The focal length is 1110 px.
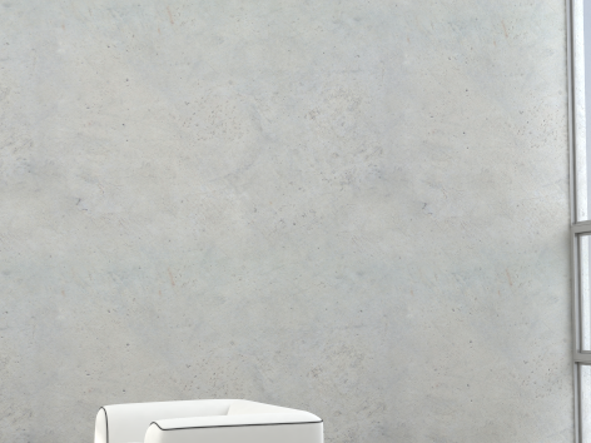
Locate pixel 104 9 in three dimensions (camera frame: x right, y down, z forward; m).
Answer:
(-1.08, -1.20, 6.26)

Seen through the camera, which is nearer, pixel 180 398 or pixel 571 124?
pixel 180 398

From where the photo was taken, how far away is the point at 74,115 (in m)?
6.17

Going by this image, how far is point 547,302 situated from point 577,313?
187mm

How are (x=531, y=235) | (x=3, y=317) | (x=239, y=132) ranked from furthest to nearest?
(x=531, y=235) > (x=239, y=132) > (x=3, y=317)

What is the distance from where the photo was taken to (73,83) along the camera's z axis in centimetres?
618

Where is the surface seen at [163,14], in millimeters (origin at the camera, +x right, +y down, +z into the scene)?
(-756, -1186, 6354)

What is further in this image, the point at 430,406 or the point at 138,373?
the point at 430,406

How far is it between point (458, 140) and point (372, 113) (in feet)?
1.83

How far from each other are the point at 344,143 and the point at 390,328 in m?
1.12

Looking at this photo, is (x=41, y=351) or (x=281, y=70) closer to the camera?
(x=41, y=351)

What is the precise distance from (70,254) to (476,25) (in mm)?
2802

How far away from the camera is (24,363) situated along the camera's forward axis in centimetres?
598

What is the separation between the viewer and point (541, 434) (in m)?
6.79

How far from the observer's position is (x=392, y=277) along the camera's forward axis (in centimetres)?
661

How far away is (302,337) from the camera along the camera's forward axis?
643 cm

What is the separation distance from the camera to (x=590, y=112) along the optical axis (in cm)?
683

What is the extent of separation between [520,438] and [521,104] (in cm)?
200

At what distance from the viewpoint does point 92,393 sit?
607cm

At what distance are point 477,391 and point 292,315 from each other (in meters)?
1.21

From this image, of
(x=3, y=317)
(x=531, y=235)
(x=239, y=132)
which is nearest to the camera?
(x=3, y=317)

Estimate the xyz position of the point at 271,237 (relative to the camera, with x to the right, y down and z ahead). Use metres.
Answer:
(-0.14, 0.09, 6.43)

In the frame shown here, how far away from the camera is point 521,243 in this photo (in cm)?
685
